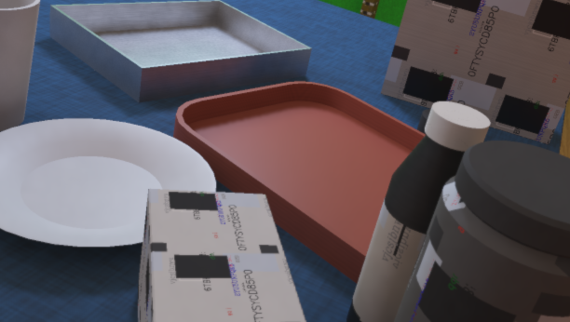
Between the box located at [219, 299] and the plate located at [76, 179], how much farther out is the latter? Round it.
18cm more distance.
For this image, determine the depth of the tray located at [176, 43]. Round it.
73cm.
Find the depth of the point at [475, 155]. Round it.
It's 26cm away.
